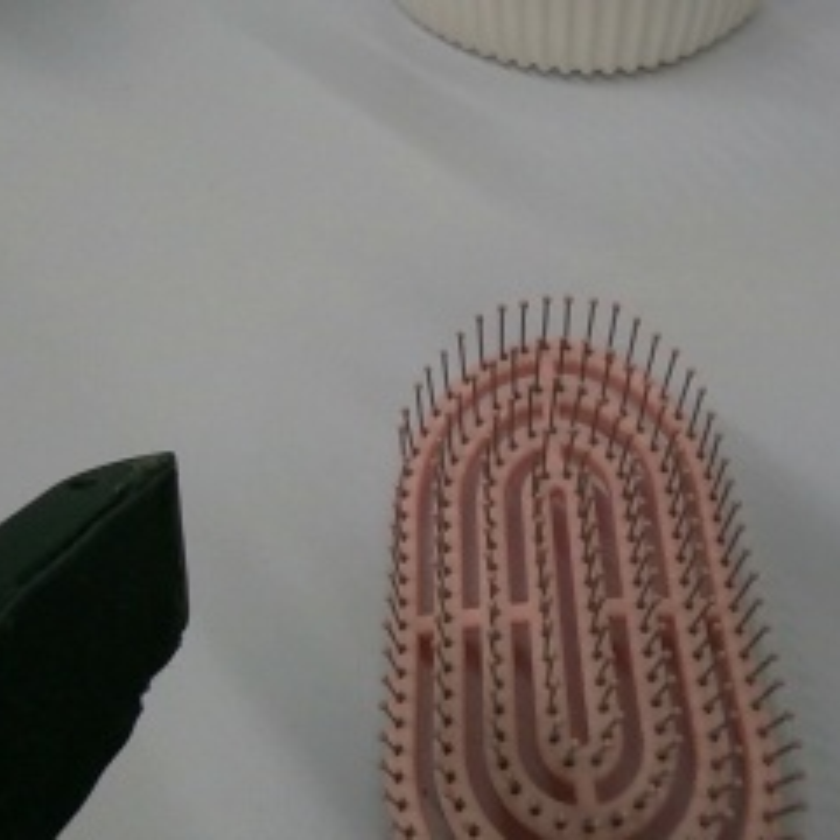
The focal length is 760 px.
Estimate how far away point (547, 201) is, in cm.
22.2
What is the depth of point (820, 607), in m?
0.16
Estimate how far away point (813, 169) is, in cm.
22.4
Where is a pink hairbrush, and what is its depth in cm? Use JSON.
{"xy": [586, 719], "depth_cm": 13.6}
